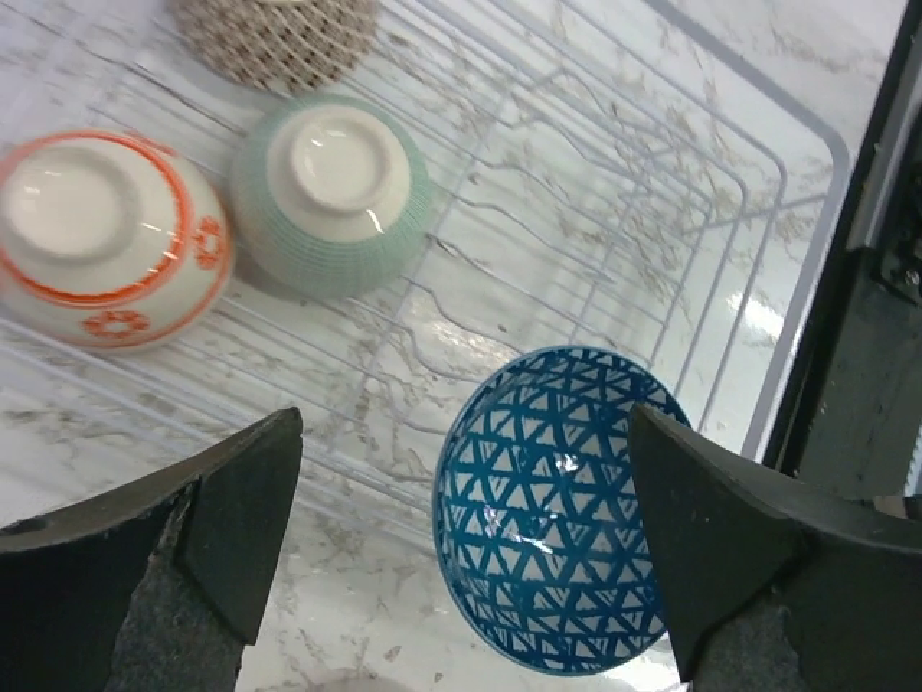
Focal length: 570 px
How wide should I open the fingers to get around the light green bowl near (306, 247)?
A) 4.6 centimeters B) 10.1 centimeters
B)
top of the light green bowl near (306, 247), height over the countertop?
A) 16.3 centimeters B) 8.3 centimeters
B)
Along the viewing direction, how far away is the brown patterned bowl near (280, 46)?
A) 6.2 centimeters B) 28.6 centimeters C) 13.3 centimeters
B)
